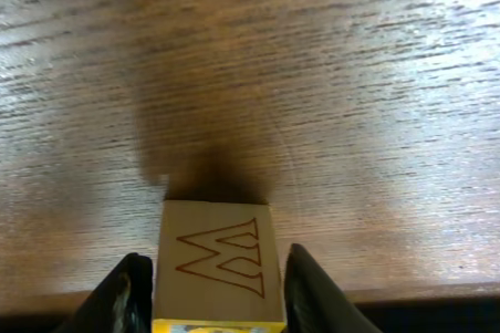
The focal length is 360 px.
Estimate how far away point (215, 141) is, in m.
0.08
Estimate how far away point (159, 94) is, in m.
0.07
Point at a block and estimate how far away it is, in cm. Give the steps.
Pixel: (218, 304)
Endpoints: (156, 271), (279, 271)
Span in pixels = 279 - 156 = 123 px
True span: about 2.9 cm
Distance from the camera = focal length * true span / span in pixels = 360 * 2.9 / 123 = 8.5 cm
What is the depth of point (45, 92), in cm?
7.0
